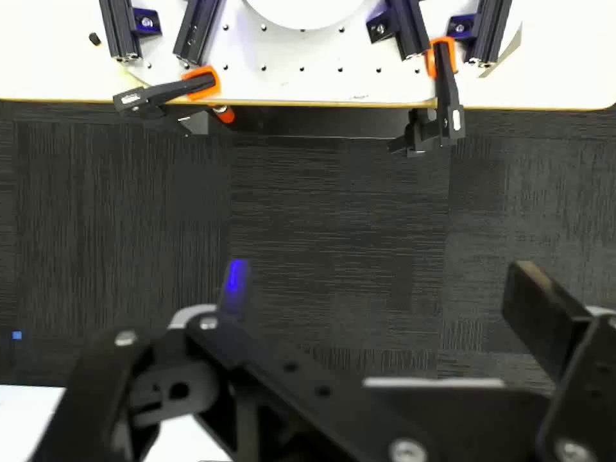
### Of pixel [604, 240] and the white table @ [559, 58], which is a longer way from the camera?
pixel [604, 240]

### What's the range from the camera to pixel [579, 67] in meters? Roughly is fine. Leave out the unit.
0.51

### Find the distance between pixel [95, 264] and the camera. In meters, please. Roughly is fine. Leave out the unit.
1.39

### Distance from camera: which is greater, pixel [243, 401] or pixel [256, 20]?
pixel [256, 20]

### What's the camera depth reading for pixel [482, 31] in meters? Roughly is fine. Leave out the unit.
0.47

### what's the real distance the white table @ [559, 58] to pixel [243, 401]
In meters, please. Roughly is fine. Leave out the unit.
0.54

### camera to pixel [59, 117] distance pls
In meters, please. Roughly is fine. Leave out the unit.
1.36

